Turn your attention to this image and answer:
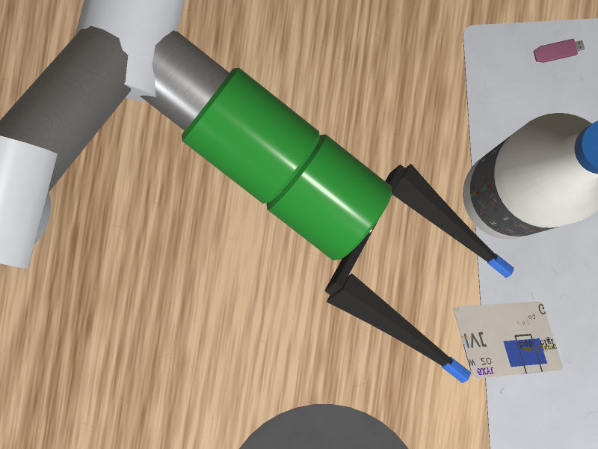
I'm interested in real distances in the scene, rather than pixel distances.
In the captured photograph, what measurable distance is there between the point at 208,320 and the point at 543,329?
28.0 cm

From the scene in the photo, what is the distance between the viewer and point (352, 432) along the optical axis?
2.942ft

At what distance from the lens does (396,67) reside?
0.93 metres

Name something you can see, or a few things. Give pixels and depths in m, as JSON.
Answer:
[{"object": "plug", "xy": [558, 50], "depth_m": 0.921}]

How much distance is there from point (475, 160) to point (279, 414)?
0.27 m

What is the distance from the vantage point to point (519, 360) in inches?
30.76

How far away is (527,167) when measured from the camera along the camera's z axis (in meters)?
0.71

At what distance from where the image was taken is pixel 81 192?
92.2cm

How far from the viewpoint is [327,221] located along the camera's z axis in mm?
732

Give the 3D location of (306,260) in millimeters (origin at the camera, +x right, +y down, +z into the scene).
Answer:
(7, 31, 918)

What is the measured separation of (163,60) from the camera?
714mm

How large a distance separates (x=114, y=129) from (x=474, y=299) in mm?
339

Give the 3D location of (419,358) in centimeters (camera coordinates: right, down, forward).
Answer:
(10.2, 11.3, 91.2)

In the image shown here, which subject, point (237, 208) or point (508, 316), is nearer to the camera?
point (508, 316)

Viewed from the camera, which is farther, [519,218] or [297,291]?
[297,291]

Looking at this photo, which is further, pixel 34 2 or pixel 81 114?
pixel 34 2

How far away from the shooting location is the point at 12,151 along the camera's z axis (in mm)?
623
